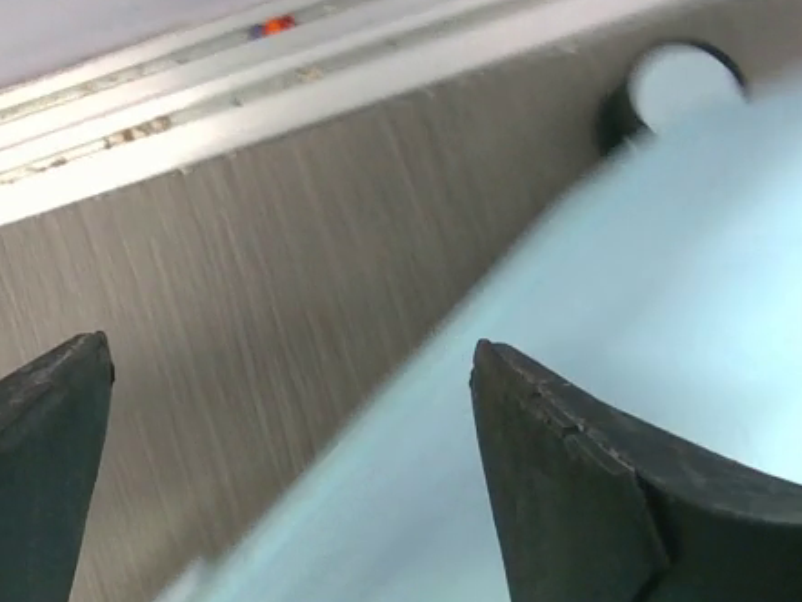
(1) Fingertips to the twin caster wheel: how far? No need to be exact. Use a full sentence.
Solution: The gap between the jaw tips and the twin caster wheel is about 32 centimeters.
